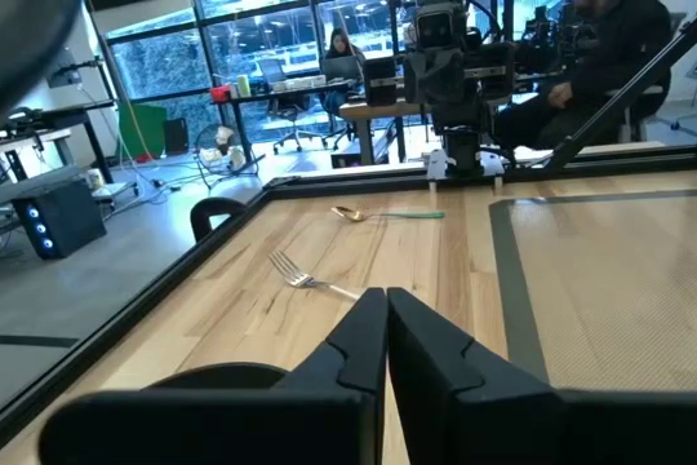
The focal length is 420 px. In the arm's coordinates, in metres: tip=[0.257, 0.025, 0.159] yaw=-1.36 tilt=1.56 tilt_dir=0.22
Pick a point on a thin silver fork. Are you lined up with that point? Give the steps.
Thin silver fork: pixel (298, 278)
Going straight down, the gripper lands: below the picture
Offset right in the picture ≈ -0.106 m
Offset up in the picture ≈ 0.365 m
Picture right, in the arm's axes = (cos(yaw), sin(yaw)) = (cos(-1.36), sin(-1.36)) = (0.209, -0.978)
Picture up, in the arm's axes = (-sin(yaw), cos(yaw)) = (0.978, 0.209)
Move = offset right × picture right + offset up × picture up = -0.106 × (0.209, -0.978) + 0.365 × (0.978, 0.209) = (0.335, 0.180) m
Goal = tip + move = (0.257, 0.025) + (0.335, 0.180) = (0.592, 0.205) m
Distance to move = √(0.335² + 0.180²) = 0.380 m
Lined up (within 0.02 m)? 0.380 ≥ 0.02, so no
